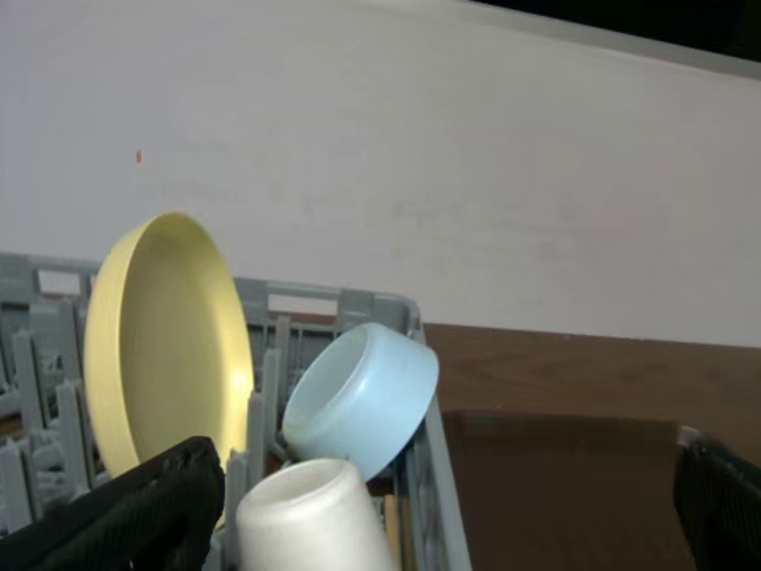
Is the gripper going to be short of the dish rack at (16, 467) even after moving 6.4 centimeters in the direction it points? Return a boolean. Answer: true
From the tips of the fingers, how far is it to the cup at (308, 522) (centimetres)? Answer: 14.7
Compute the x-y correction (gripper frame, no approach) needed to point the gripper at the dish rack. Answer in centimetres. Use signs: + is left and down. Answer: 21.0, 11.8
